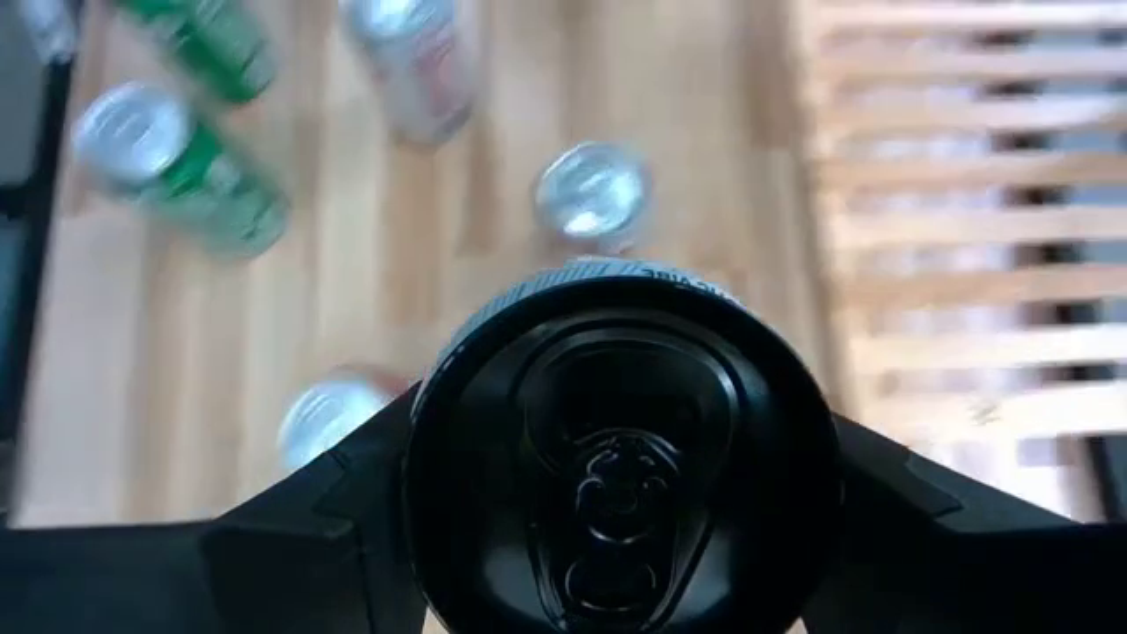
Is the silver can at x=596, y=185 too wide to fit between gripper fingers opened all the way to 2.5 centimeters? Answer yes or no. -> yes
Down or up: in the picture, where is the green can at x=205, y=32 compared with the silver can at x=596, y=185? -> up
If the green can at x=205, y=32 were picked up and set down at the silver can at x=596, y=185, which way would it have moved across the image: left or right? -> right
